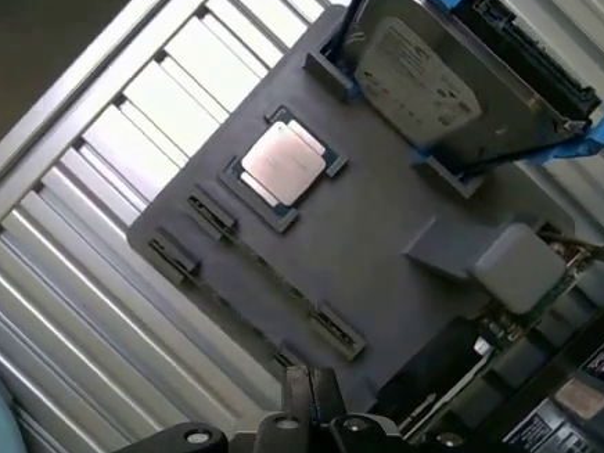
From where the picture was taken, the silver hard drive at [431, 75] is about 9.9 inches away.
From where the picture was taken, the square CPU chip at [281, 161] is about 13.3 inches away.
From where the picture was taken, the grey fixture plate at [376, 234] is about 14.0 inches away.
